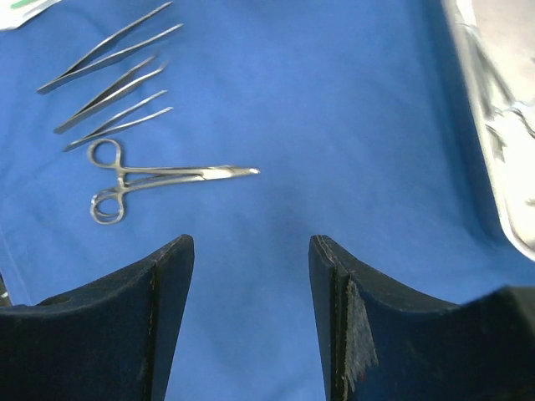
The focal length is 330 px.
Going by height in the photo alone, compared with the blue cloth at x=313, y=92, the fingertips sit lower.
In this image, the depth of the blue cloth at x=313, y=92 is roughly 0.249 metres.
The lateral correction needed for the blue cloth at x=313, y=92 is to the right.
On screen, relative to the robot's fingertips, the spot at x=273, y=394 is lower.
